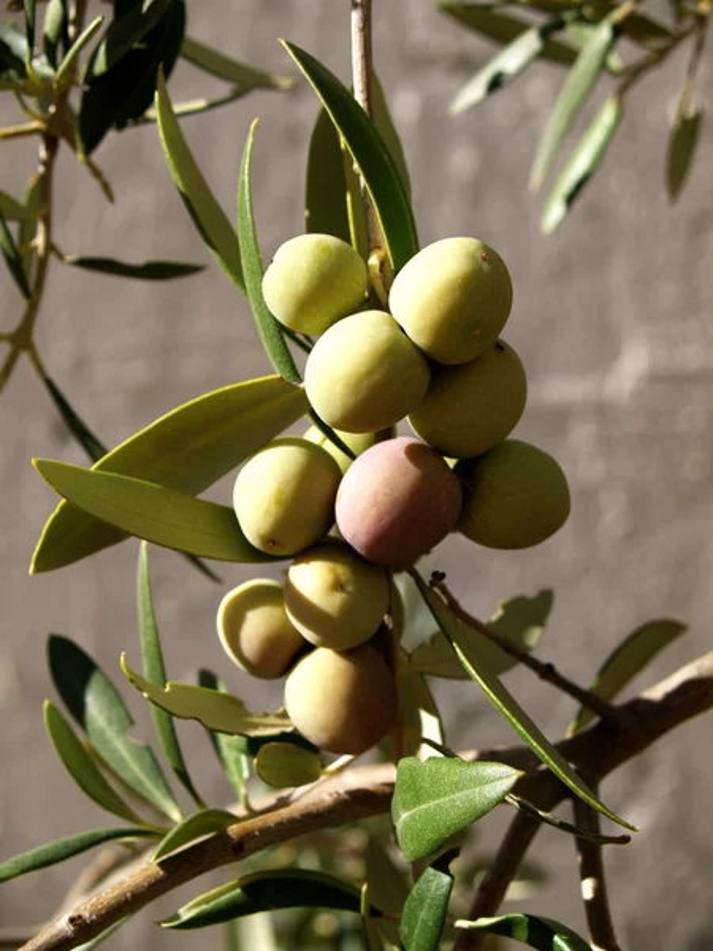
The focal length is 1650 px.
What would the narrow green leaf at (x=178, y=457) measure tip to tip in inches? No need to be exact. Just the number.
2

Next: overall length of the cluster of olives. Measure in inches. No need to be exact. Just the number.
3

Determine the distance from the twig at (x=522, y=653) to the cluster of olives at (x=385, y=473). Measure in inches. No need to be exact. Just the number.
3

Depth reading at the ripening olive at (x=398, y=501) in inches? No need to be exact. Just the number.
9

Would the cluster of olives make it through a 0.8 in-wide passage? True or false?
false

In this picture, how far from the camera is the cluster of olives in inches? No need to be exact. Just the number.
9

